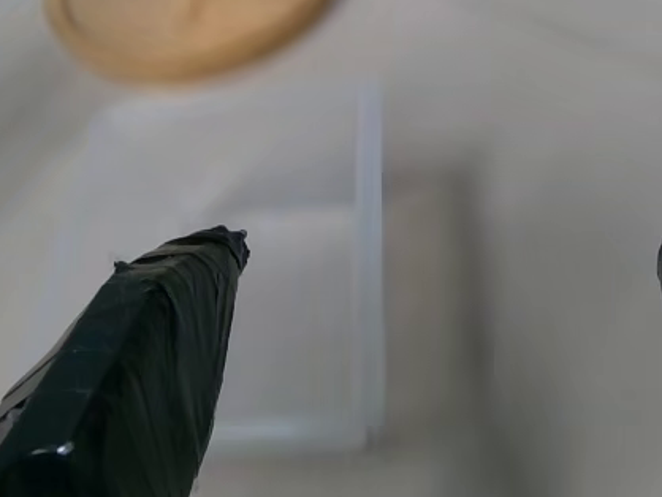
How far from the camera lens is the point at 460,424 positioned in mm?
152

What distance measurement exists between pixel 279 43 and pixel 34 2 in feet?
0.43

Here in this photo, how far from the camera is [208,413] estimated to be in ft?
0.28

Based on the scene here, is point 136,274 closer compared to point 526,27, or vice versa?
point 136,274

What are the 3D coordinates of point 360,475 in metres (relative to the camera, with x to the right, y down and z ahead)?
(0.007, 0.052, 0.146)

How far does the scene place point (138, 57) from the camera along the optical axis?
234mm

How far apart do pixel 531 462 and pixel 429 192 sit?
0.08 metres

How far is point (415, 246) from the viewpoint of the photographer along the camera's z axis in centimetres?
18.3

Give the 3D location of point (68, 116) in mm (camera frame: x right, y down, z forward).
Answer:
(-100, -51, 243)

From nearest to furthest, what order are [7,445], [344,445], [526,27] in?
[7,445] → [344,445] → [526,27]

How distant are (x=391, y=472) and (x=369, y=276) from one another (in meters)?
0.05

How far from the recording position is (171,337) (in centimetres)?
7.4

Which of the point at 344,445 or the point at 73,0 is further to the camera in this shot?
the point at 73,0

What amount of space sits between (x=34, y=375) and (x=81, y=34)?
0.717 feet

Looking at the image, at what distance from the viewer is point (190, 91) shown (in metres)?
0.23

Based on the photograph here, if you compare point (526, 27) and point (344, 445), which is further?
point (526, 27)

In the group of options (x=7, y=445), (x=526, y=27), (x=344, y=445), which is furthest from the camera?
(x=526, y=27)

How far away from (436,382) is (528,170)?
7.4 cm

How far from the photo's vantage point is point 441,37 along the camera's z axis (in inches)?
9.01

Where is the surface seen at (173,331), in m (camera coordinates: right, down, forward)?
(-0.018, 0.009, 0.075)

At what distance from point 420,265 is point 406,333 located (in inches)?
0.85

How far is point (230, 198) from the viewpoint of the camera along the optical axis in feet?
0.68

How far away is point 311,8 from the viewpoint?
0.24m
